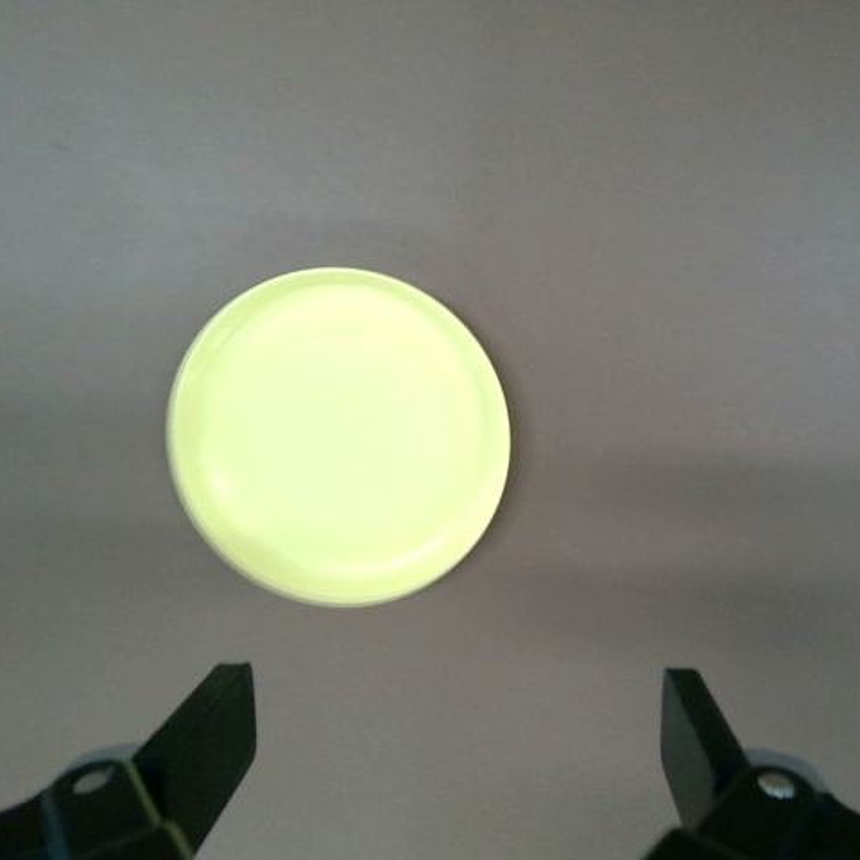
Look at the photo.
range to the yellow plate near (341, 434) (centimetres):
39
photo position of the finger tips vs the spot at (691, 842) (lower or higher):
higher
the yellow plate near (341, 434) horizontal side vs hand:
left
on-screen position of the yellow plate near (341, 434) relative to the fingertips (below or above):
above
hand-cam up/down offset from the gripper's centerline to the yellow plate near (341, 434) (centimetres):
up: 3
